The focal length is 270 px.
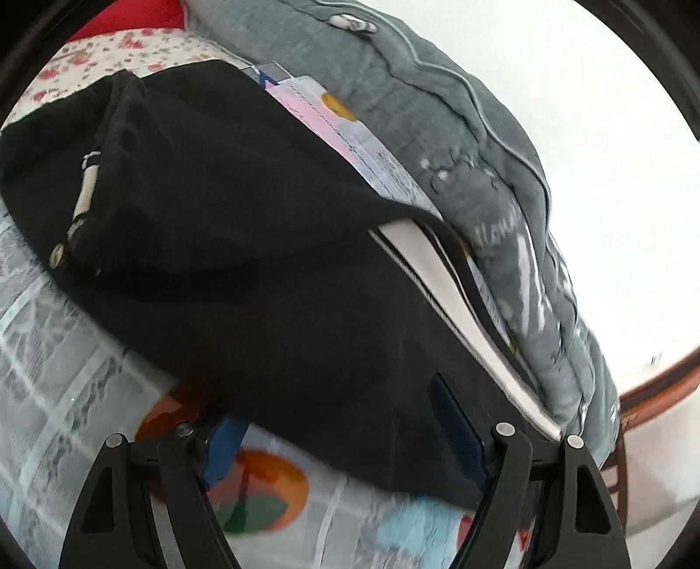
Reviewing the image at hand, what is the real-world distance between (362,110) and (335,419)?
1.186 feet

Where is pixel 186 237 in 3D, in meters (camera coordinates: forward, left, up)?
(0.101, 0.070, 0.029)

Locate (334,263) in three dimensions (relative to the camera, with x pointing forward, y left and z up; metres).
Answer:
(0.164, 0.007, 0.025)

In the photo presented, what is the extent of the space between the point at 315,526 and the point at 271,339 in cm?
9.3

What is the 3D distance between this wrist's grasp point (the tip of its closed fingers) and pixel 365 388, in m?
0.021

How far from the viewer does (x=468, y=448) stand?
0.246 ft

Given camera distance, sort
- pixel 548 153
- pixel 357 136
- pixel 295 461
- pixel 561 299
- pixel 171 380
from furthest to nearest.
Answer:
pixel 548 153 > pixel 561 299 > pixel 357 136 > pixel 295 461 > pixel 171 380

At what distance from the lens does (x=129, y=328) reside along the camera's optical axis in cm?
7.7

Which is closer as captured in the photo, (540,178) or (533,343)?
(540,178)

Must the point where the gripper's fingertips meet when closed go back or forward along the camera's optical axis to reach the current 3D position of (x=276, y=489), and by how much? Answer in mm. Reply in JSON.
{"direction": "back", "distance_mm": 39}

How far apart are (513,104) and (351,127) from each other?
1.524 feet

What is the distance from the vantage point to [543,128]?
39.8 centimetres

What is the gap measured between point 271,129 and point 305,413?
7.85 inches

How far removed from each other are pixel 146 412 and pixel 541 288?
1.593ft

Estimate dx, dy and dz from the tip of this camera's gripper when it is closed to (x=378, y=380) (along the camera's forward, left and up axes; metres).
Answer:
(0.021, -0.019, -0.010)

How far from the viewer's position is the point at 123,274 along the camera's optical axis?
81 millimetres

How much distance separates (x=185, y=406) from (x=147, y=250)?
65 millimetres

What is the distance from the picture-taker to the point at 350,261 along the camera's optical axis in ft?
0.569

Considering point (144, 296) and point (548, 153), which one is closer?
point (144, 296)

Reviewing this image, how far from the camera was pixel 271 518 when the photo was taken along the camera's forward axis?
8.3 centimetres

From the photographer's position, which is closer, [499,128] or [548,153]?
[499,128]

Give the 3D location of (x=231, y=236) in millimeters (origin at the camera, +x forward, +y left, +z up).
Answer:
(116, 54, 32)

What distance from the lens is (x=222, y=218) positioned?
115mm

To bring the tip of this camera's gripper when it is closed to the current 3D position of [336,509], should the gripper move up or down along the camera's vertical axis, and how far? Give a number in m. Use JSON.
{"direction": "down", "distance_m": 0.065}

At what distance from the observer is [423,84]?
27.2 centimetres

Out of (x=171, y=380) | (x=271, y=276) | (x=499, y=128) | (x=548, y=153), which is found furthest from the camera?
(x=548, y=153)

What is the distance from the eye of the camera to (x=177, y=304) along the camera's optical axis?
0.312 ft
